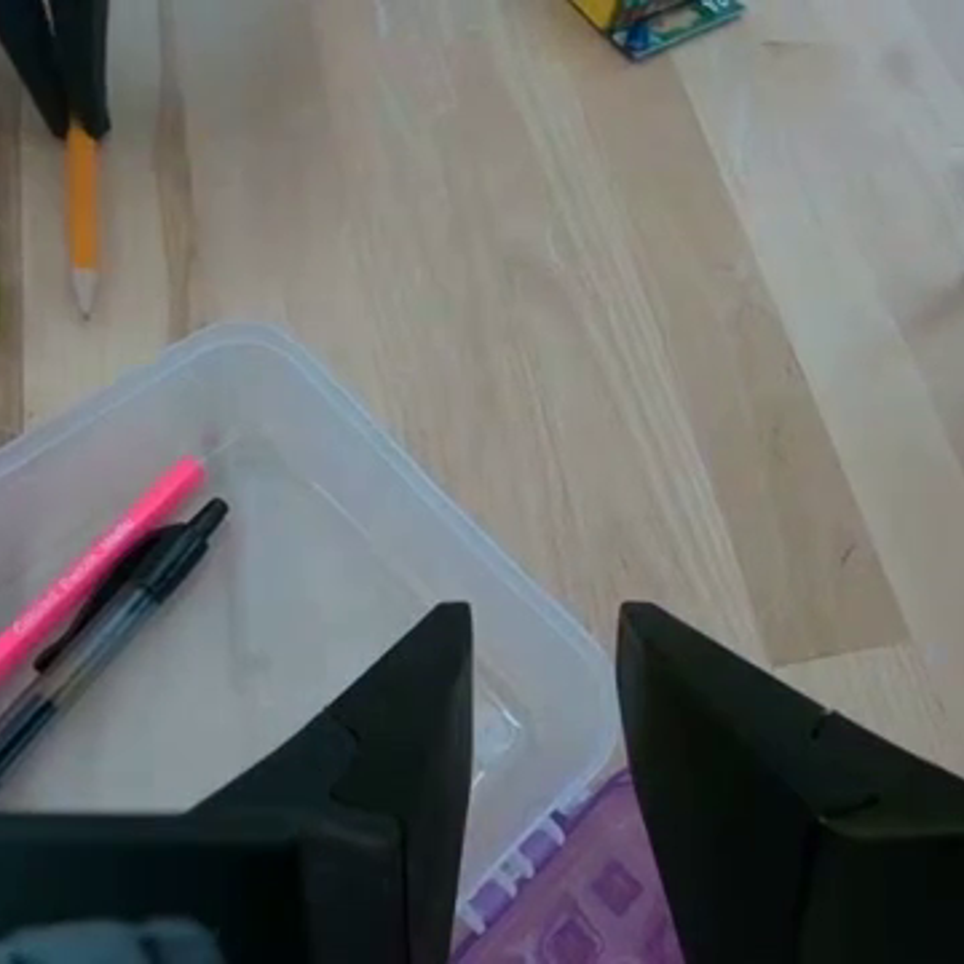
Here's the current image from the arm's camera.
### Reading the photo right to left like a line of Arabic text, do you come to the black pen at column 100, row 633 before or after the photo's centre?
after

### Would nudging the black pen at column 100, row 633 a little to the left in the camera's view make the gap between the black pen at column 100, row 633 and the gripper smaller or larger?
larger

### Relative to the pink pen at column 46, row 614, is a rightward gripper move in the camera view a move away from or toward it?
away from

